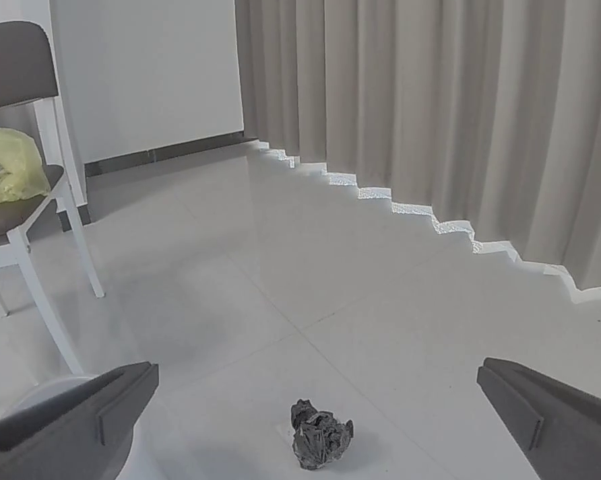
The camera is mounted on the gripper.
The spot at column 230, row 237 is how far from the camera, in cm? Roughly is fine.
131 cm
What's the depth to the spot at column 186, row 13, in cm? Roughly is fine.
189 cm
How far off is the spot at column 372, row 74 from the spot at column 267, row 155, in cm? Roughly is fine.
105 cm
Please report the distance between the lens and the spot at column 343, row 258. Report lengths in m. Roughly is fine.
1.16 m
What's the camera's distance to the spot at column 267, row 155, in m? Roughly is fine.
2.22 m
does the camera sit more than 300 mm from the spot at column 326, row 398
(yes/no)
yes
